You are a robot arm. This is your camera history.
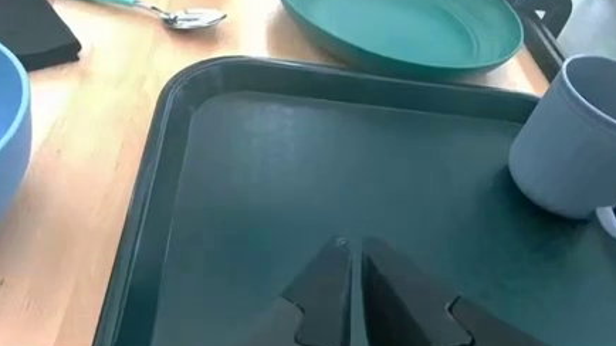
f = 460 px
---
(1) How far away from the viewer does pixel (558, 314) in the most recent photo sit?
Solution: approximately 10.7 inches
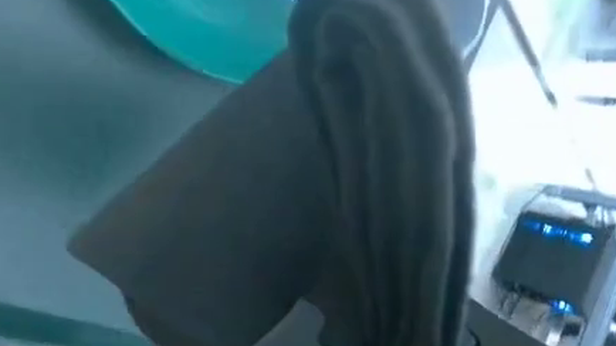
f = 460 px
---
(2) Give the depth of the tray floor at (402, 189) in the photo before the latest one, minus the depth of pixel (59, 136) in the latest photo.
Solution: 2.2 inches
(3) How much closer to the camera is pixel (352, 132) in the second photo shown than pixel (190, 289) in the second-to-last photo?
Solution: 6.2 inches
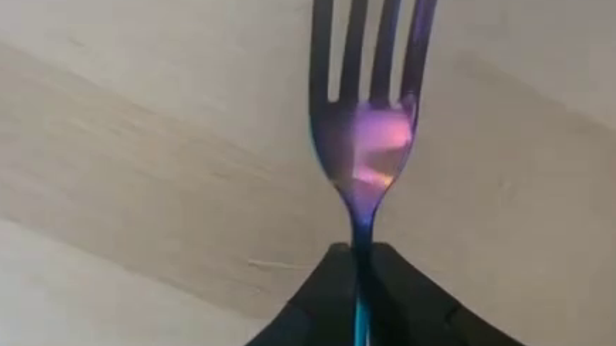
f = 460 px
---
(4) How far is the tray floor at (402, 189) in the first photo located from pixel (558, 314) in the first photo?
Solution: approximately 4.9 inches
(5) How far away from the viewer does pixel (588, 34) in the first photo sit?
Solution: approximately 102.7 inches
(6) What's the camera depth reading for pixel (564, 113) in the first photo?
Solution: approximately 11.4 inches
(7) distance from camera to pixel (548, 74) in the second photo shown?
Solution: approximately 104.4 inches
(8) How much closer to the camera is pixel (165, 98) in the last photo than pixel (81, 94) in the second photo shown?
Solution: 6.3 inches
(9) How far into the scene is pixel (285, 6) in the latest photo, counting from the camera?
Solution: approximately 4.4 inches
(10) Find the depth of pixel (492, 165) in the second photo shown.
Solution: approximately 96.4 inches
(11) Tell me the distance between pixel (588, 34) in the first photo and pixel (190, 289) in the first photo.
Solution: approximately 118.6 inches
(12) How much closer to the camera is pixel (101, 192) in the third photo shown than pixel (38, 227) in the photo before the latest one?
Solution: 5.9 inches
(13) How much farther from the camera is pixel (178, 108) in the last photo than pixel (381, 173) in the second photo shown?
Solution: 1.4 inches
